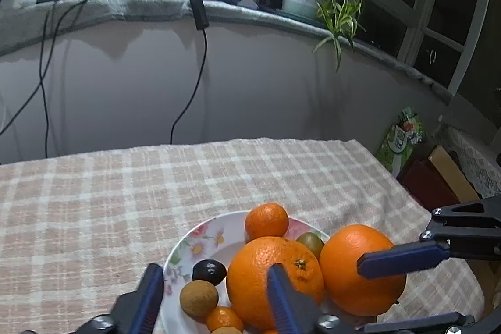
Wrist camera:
If the green packet seen at (404, 134) were slid sideways to the farther side edge of the photo, which edge would it reach, left or right? Left.
Using column numbers that increase to the right, is the column of the brown round fruit seen at (197, 296) the smaller number compared with the green packet seen at (404, 134)? Yes.
If pixel rows were numbered from the bottom of the photo upward, which of the brown round fruit seen at (197, 296) or the green packet seen at (404, 134) would sit on a higher-numbered row? The green packet.
If the camera's view of one object were obstructed by the other after lining them up, which would be doing the obstructing, the green packet seen at (404, 134) or the brown round fruit seen at (197, 296)? The brown round fruit.
Moving straight at a fixed speed, which of the green packet seen at (404, 134) or the brown round fruit seen at (197, 296) would take the camera fewer seconds to touch? The brown round fruit.
